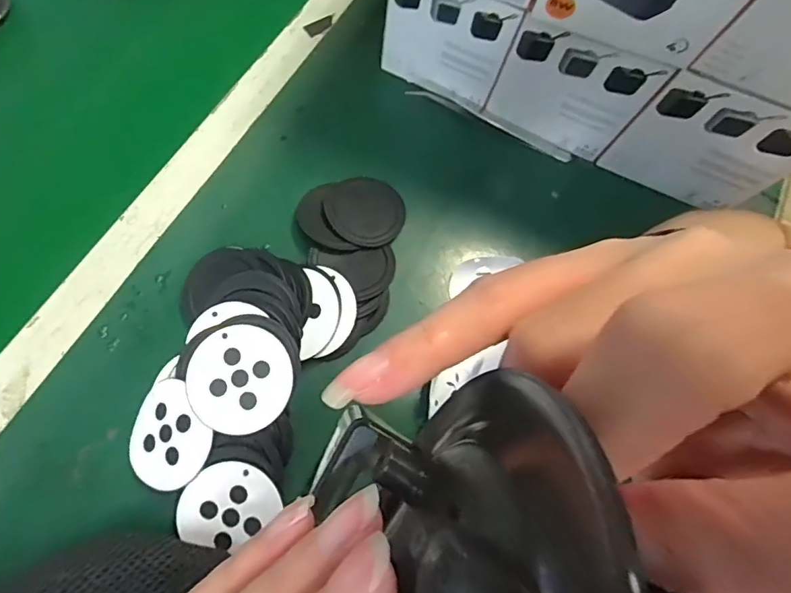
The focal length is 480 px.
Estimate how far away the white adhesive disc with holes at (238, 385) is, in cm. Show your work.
Edges: (238, 322), (238, 436)
Real size ≈ 6.8 cm
Apparent size = 436 - 322 = 114 px
Distance = focal length × real size / apparent size = 480 × 6.8 / 114 = 28.6 cm
